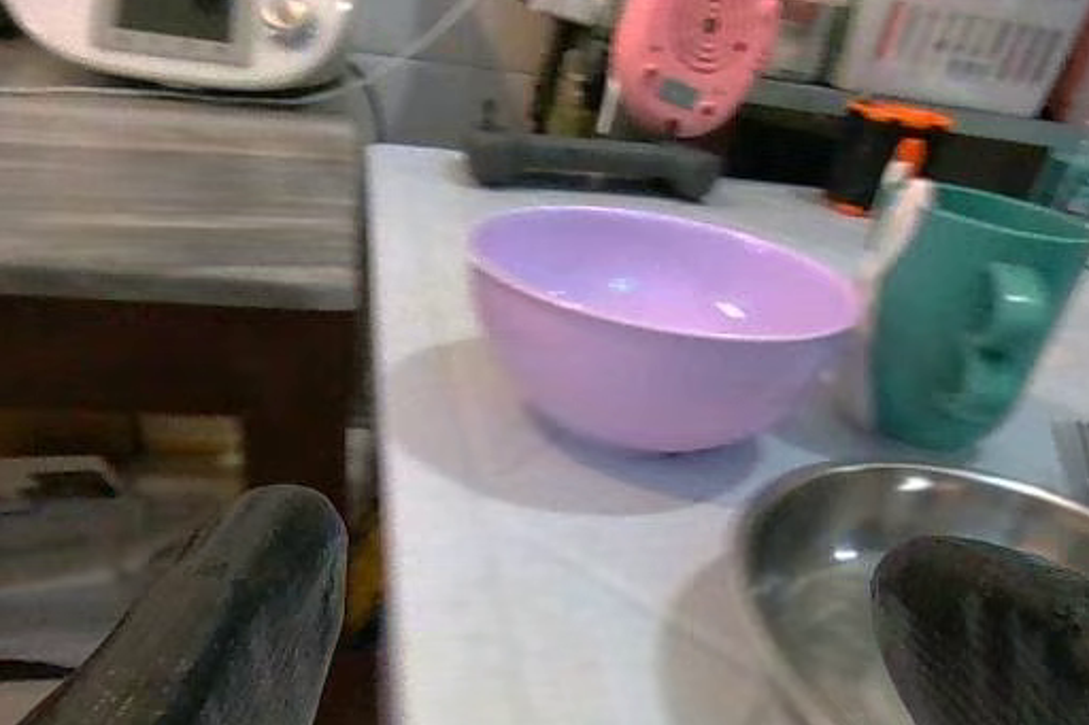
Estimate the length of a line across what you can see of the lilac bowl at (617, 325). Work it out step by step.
Real span: about 11.5 cm
Edge pixels: (476, 297), (822, 366)
Span in the image = sqrt((822 - 476)^2 + (366 - 297)^2) = 353 px
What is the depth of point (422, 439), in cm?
30.8
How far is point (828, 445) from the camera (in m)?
0.35
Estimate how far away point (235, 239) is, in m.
0.45
